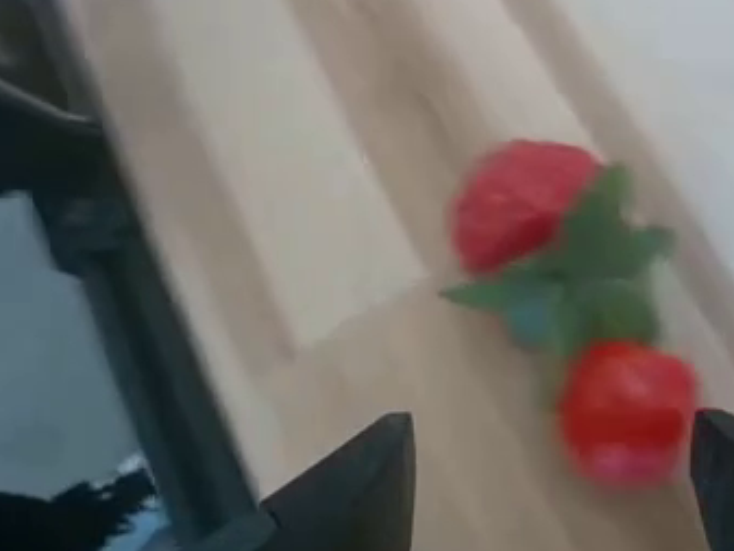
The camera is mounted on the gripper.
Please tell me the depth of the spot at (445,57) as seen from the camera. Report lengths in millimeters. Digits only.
161
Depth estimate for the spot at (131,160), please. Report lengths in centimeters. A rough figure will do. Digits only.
19
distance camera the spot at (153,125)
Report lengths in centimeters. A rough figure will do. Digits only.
19
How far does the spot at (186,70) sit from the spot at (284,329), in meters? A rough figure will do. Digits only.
0.07
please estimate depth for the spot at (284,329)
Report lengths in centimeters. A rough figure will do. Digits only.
16
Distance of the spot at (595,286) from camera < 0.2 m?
Yep.
